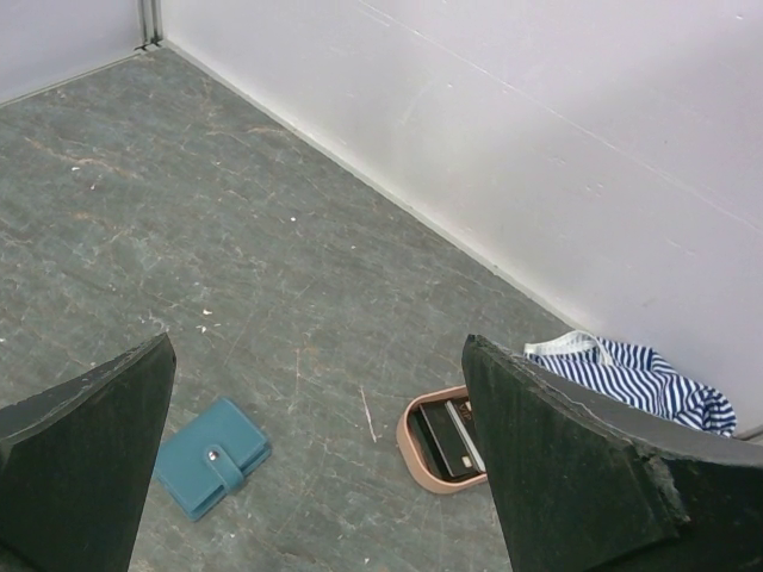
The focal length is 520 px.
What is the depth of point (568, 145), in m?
0.623
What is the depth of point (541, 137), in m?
0.640
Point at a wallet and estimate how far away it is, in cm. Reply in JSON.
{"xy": [215, 452], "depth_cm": 52.4}
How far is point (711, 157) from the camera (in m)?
0.534
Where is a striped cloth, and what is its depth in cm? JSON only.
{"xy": [621, 370], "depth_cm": 65.3}
